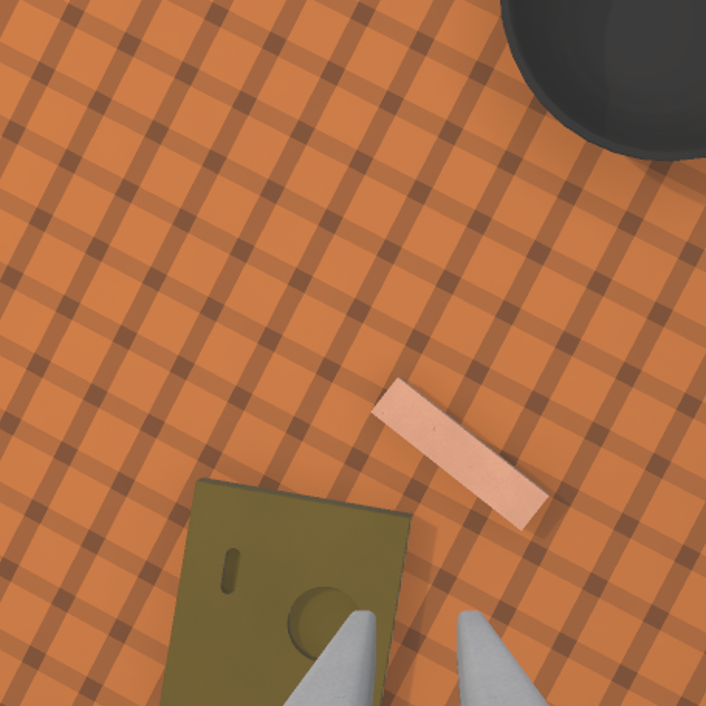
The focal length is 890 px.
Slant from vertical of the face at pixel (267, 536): 90°
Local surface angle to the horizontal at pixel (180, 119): 0°
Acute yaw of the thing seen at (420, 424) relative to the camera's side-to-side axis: 38°
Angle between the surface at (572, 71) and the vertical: 59°
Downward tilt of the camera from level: 82°
